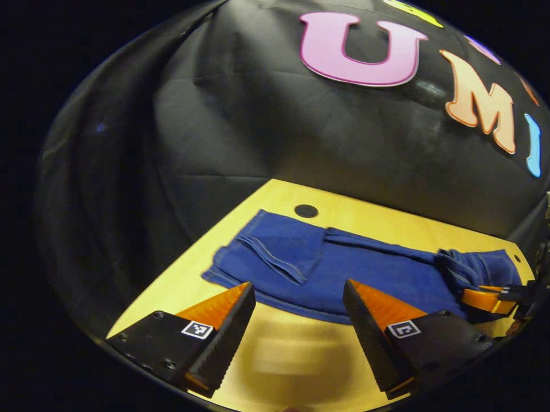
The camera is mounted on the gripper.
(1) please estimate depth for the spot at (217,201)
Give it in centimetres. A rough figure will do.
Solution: 57cm
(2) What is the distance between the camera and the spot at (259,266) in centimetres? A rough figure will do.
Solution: 23cm
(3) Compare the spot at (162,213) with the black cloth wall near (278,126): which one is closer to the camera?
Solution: the black cloth wall near (278,126)
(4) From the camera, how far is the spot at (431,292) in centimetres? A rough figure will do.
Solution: 18cm
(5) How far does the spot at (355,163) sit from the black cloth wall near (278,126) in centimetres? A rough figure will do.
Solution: 22cm
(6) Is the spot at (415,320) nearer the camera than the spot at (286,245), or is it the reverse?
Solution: the spot at (415,320)
